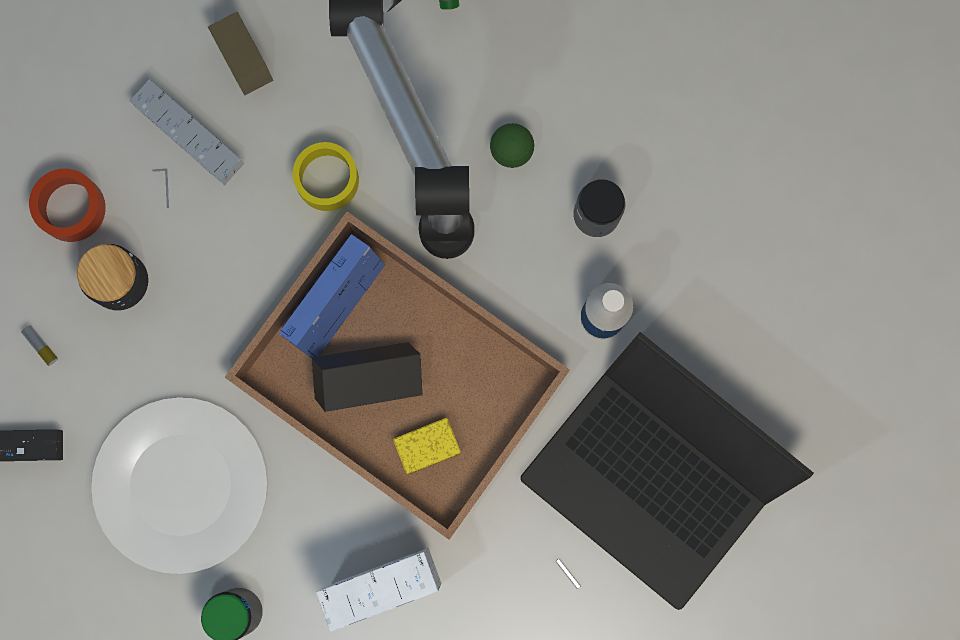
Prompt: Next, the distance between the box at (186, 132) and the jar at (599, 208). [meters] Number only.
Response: 0.6

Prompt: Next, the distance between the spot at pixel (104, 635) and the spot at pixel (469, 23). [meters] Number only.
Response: 1.1

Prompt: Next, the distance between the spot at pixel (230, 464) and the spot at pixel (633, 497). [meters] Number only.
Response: 0.6

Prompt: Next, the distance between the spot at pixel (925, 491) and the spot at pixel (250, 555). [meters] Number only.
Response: 1.0

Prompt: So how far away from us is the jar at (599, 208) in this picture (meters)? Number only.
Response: 2.3

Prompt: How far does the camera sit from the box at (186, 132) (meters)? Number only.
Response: 2.4

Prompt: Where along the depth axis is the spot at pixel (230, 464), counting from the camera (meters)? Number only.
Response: 2.4

